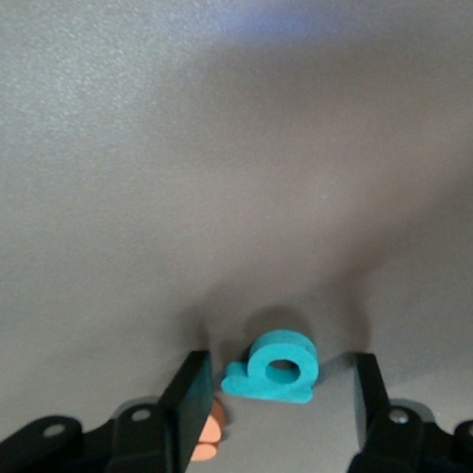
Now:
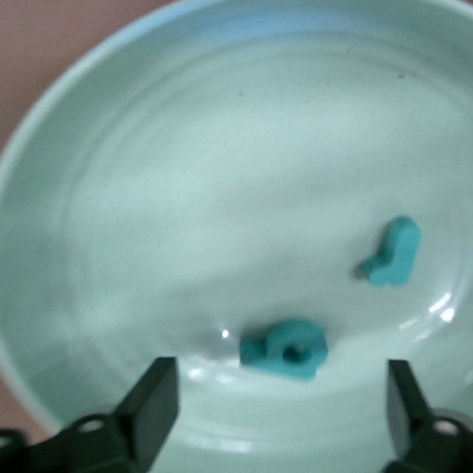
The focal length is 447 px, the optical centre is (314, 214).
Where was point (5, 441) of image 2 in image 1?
on the gripper
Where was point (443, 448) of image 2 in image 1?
on the gripper
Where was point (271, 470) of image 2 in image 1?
out of view
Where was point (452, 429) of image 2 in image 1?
on the gripper
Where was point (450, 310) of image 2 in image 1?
out of view
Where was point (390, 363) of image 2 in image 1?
on the gripper
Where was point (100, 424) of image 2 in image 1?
on the gripper
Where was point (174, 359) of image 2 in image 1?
on the gripper
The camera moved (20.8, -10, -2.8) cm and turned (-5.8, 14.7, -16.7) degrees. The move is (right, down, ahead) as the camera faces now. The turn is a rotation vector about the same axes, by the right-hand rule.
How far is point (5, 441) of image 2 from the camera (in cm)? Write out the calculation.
Same point in image 1: it moves with the camera, so can't triangulate
Depth by eye ≈ 10.3 cm
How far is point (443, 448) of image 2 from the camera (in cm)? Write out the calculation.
Same point in image 1: it moves with the camera, so can't triangulate
Depth by eye ≈ 10.2 cm
